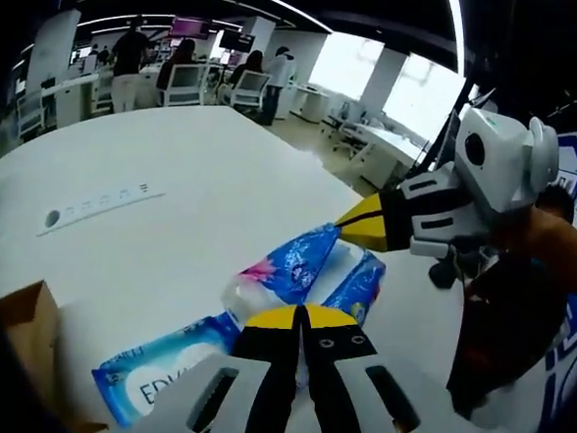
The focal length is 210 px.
Question: Say the depth of pixel (434, 342). Use m.
Answer: 0.24

Question: depth of pixel (331, 113)
Use m.
Answer: 4.27

Question: Estimate the camera's range to pixel (418, 102). Use m.
Answer: 3.24

Question: what depth is pixel (180, 303) at
Use m.
Answer: 0.20

